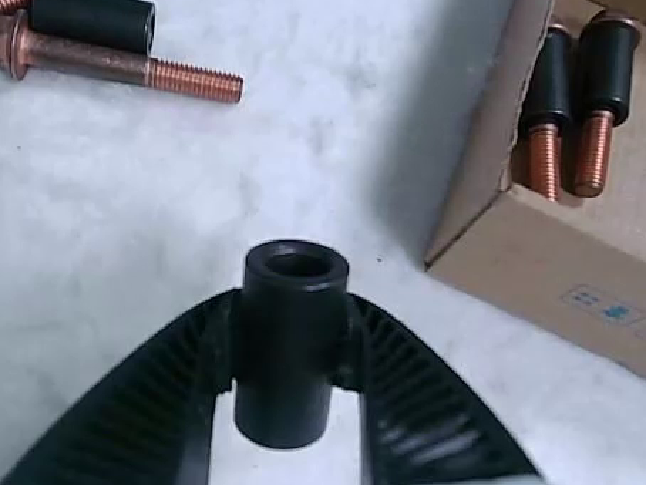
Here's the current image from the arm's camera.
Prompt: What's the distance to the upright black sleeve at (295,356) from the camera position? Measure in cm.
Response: 11.9 centimetres

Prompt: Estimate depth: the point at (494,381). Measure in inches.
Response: 7.0 inches

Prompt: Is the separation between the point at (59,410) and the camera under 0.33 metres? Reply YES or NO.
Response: YES

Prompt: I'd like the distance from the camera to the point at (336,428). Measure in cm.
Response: 16.5 centimetres

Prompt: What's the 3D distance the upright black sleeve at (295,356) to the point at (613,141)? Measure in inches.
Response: 6.3 inches

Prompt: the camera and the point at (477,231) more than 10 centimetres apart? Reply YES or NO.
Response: YES

